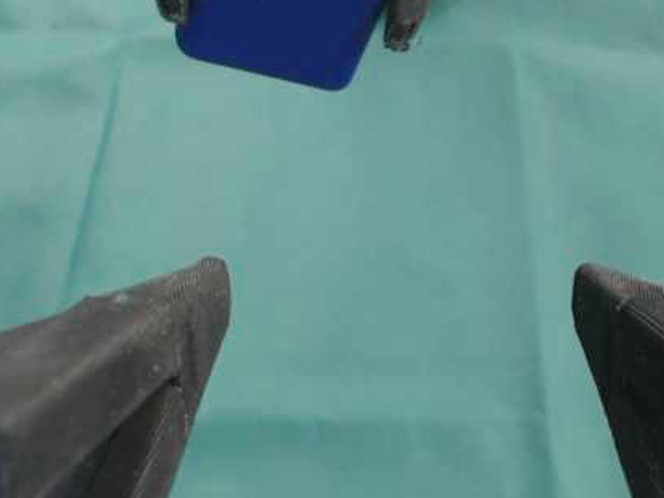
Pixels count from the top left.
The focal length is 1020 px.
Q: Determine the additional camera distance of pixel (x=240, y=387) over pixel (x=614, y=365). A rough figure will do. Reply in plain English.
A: The depth of pixel (x=240, y=387) exceeds that of pixel (x=614, y=365) by 34 cm.
